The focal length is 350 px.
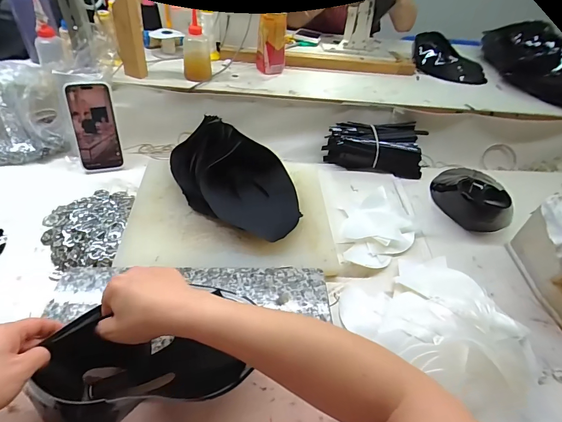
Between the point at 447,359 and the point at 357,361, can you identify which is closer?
the point at 357,361

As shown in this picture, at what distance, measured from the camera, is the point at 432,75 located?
99.0 cm

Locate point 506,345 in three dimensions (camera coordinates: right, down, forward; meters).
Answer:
(0.302, 0.180, 0.465)

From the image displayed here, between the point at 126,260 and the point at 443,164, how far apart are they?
0.761 meters

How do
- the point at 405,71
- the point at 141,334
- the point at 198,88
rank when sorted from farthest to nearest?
the point at 405,71 → the point at 198,88 → the point at 141,334

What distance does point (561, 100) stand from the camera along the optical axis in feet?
2.698

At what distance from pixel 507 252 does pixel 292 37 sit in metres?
0.838

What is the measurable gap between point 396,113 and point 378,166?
0.521ft

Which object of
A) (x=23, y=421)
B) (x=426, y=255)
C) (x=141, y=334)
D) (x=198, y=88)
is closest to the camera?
(x=141, y=334)

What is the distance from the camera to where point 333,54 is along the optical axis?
101.9 centimetres

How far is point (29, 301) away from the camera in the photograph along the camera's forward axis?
486 mm

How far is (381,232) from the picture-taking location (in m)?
0.621

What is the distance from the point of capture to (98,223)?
1.881 feet

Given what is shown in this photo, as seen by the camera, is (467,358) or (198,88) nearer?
(467,358)

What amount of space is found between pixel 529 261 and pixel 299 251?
0.382 m

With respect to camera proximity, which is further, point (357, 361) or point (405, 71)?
point (405, 71)

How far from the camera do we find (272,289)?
1.660 ft

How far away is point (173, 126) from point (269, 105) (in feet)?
0.766

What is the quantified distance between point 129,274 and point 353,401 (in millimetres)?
236

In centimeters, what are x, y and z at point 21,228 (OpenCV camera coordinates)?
(-43.0, 2.9, 57.5)

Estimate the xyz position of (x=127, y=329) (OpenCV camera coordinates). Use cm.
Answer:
(-14.2, 11.0, 32.2)

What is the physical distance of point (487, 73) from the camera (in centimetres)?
98.8

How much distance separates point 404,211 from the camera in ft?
2.269
